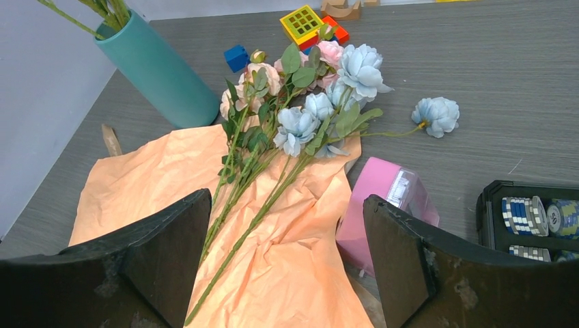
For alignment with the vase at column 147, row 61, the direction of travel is left.
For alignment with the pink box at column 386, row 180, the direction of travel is right.
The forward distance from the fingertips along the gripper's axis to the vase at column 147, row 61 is 30.9 centimeters.
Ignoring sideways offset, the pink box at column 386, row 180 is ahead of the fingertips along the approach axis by 4.2 centimeters.
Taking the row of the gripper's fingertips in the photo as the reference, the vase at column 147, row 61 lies above it.
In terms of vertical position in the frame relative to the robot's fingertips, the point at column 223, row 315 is further down.
